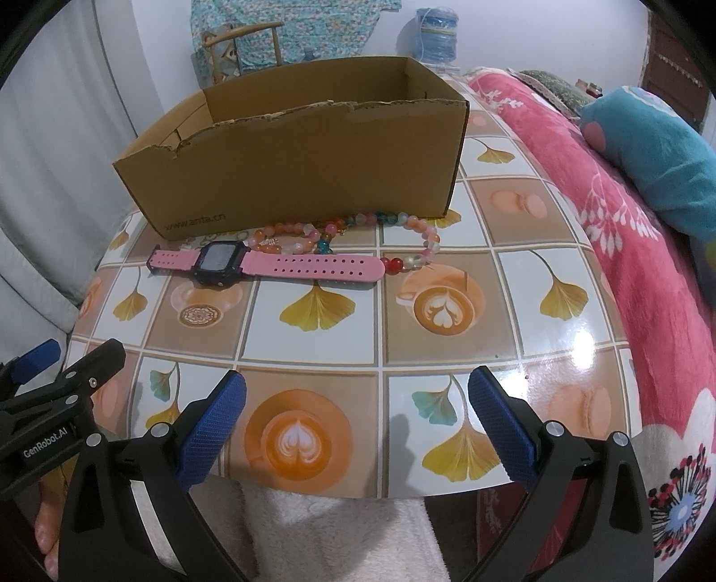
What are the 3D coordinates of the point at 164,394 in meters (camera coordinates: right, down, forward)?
(-0.146, 0.075, 0.162)

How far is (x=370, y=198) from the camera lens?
21.9 cm

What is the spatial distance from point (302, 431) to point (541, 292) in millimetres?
204

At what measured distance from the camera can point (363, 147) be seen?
0.177m

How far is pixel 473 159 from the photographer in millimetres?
281

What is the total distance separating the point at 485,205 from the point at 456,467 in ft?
0.757

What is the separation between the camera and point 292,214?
0.231m

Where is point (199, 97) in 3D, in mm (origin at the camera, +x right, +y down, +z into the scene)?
(-221, -280, 262)

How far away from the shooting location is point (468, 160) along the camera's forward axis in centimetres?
28.1

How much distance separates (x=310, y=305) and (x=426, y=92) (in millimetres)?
239

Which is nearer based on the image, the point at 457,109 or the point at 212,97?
the point at 457,109

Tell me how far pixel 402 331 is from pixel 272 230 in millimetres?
145

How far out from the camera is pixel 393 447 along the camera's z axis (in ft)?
0.472

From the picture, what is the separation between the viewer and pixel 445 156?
0.595ft

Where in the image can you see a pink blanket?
(627, 250)

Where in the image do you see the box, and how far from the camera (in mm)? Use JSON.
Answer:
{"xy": [295, 166], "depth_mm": 188}

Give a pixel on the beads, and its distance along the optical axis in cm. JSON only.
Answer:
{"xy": [361, 220], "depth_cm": 23.4}

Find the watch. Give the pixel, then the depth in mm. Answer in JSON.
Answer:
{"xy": [264, 263], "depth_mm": 212}

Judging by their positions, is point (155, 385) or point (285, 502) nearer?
point (285, 502)

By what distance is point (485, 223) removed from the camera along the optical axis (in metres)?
0.228

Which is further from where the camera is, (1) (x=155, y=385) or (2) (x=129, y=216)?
(2) (x=129, y=216)
